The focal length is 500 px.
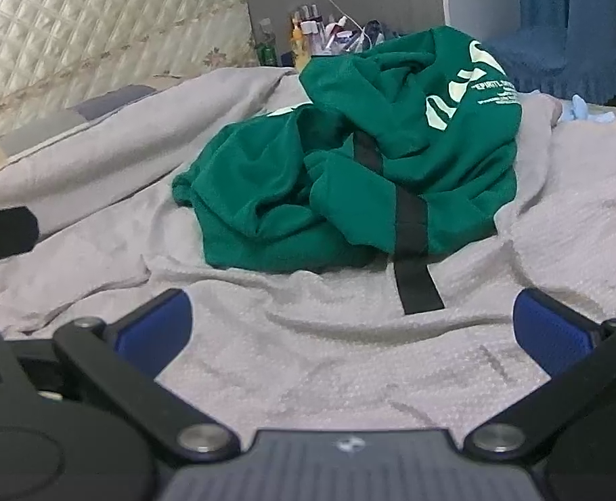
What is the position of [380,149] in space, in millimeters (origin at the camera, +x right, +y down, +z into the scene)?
(85, -119, 579)

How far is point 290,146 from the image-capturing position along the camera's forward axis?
58.0 centimetres

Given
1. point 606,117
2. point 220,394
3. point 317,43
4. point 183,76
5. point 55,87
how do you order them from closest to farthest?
1. point 220,394
2. point 606,117
3. point 55,87
4. point 183,76
5. point 317,43

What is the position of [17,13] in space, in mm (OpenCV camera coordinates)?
(-666, -493, 893)

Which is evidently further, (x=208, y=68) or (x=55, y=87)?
(x=208, y=68)

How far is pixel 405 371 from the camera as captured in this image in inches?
15.28

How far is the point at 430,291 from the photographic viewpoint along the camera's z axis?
0.45m

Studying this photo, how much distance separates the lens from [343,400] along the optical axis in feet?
1.26

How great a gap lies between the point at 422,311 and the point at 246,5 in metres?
1.25

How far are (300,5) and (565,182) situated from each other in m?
1.30

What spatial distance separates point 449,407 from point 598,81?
4.934ft

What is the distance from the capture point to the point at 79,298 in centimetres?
56.3

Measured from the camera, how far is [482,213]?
19.64 inches

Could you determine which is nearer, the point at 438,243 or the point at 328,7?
the point at 438,243

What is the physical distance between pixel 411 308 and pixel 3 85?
3.261 ft

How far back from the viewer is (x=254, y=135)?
65.5 cm

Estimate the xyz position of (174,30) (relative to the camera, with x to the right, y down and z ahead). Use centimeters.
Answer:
(-35.9, -55.7, 118.3)

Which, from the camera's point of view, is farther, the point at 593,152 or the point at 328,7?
the point at 328,7

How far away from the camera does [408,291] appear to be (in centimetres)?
46.3

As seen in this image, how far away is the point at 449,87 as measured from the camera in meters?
0.71

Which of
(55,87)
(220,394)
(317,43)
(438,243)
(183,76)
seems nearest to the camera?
(220,394)

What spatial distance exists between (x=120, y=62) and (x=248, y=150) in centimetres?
68.4

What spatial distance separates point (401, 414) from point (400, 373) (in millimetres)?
37
